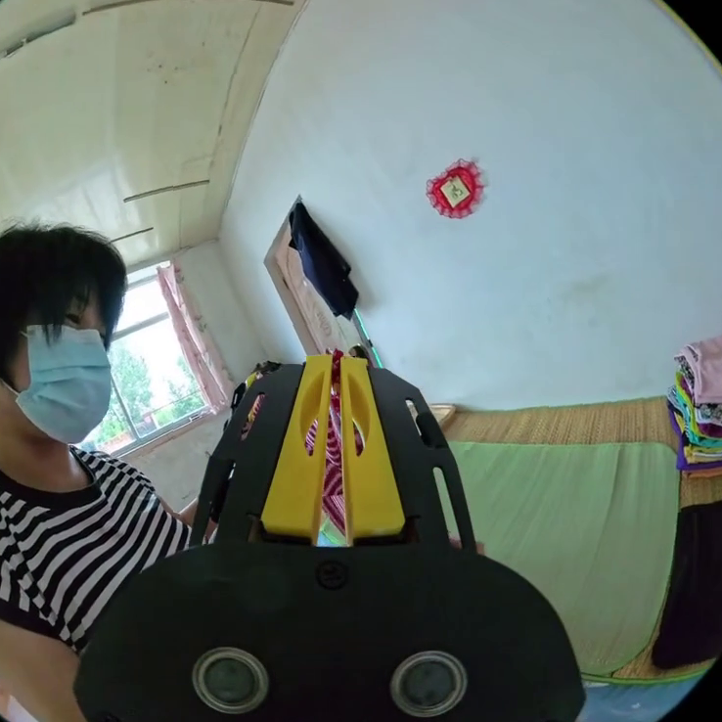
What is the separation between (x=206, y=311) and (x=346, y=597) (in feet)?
14.335

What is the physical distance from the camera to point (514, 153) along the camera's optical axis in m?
0.850

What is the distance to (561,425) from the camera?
1092 millimetres

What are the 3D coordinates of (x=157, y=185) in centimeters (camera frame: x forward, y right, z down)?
(196.8, -202.0, -182.2)

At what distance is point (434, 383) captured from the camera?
5.962 ft

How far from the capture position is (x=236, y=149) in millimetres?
2132

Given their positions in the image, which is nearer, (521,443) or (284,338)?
(521,443)

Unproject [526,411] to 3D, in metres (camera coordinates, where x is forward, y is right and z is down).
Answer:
(1.343, 0.903, 0.265)

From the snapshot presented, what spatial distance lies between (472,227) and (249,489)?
1.405 metres

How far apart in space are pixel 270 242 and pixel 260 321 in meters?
1.378

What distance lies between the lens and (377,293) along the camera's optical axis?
1.843m

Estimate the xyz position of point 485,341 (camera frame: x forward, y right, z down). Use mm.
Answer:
(1404, 669, -102)

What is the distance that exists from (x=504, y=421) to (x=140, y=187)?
3.611 meters

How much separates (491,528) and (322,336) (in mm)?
2253

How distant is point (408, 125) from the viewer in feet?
3.565

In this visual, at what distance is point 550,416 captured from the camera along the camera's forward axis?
1.193 m

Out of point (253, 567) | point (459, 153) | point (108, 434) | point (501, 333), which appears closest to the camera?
point (253, 567)

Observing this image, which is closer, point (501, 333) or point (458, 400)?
point (501, 333)

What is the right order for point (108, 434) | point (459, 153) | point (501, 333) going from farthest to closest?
point (108, 434)
point (501, 333)
point (459, 153)

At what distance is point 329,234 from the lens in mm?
1907

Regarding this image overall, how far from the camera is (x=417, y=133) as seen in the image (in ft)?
3.563

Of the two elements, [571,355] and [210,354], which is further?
[210,354]

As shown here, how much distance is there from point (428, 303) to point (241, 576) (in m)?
1.632
